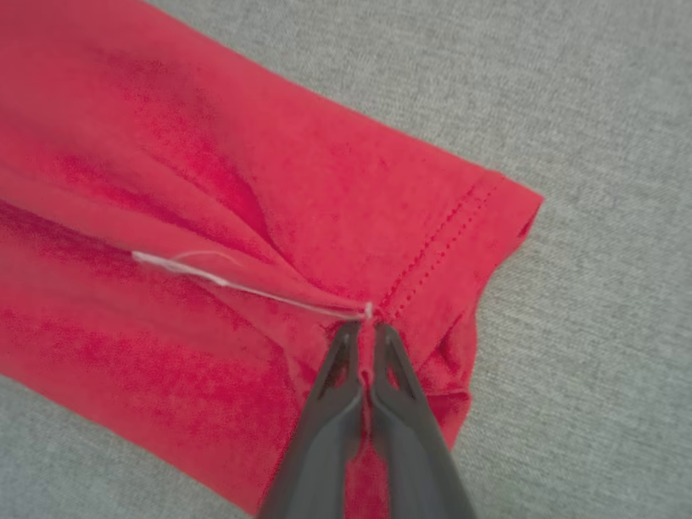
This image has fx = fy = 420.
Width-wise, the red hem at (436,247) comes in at 1.9 cm.
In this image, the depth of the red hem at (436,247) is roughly 11.4 cm.
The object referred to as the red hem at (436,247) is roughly 5.1 cm long.
